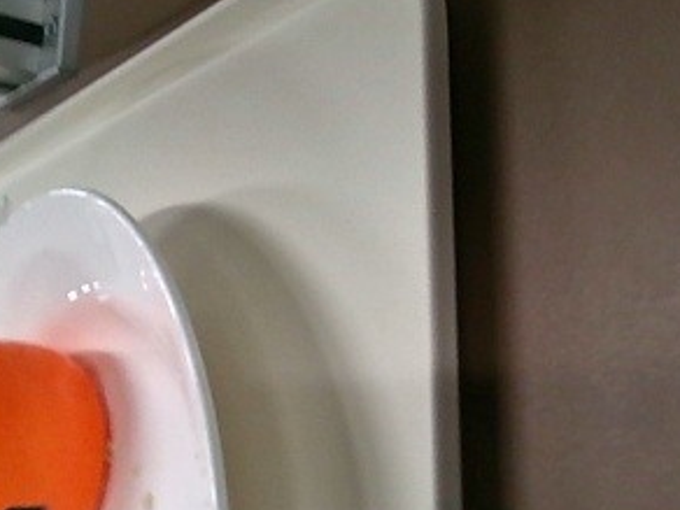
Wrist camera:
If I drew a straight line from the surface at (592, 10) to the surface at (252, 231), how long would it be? It's about 10.6 cm.
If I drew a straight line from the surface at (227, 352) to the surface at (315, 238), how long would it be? It's about 4.2 cm.
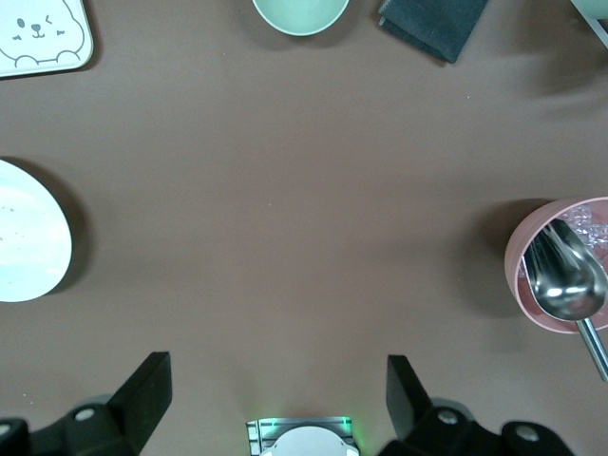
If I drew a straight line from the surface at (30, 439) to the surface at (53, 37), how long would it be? It's about 53.8 cm.
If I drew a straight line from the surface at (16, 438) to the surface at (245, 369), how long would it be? It's about 57.1 cm.
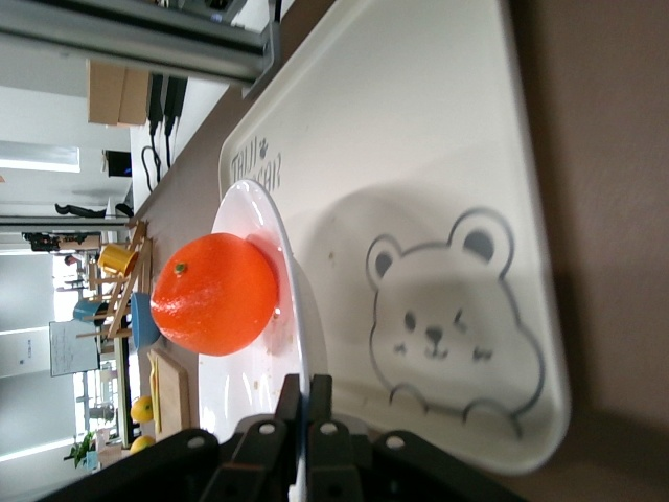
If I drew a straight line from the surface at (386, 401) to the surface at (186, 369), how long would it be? It's about 55.0 cm.
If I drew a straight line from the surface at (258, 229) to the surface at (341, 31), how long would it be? It's about 13.1 cm.
